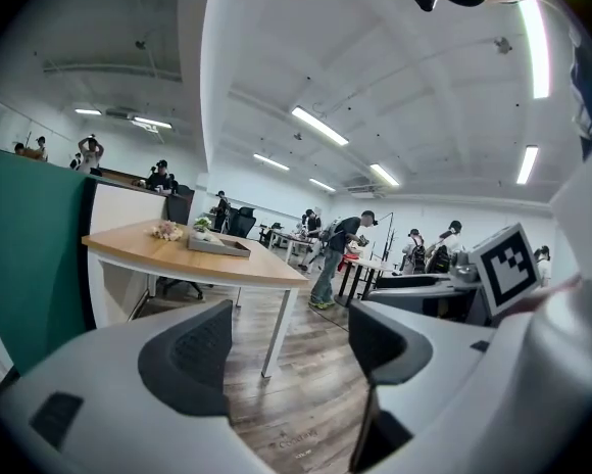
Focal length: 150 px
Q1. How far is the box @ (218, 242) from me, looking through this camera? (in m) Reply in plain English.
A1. It's about 0.78 metres away.

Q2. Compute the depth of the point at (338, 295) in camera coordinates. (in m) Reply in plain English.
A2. Roughly 2.54 metres from the viewpoint.

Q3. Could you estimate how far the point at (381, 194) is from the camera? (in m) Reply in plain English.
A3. 4.98 metres.

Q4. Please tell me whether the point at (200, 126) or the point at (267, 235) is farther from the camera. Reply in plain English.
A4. It would be the point at (267, 235).

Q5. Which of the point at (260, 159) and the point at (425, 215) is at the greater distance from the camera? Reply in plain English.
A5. It would be the point at (260, 159).

